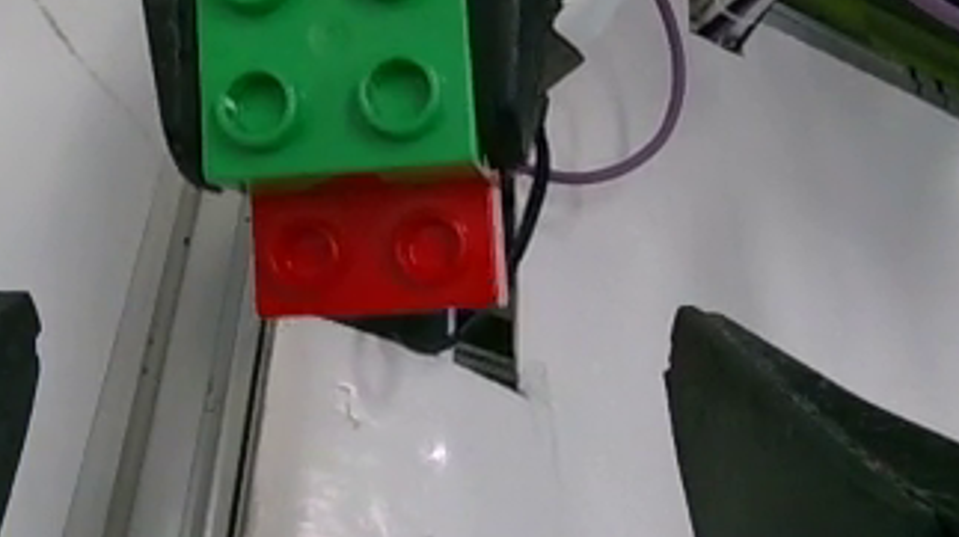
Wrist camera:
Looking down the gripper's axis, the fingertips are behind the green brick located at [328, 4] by 0.018 meters.
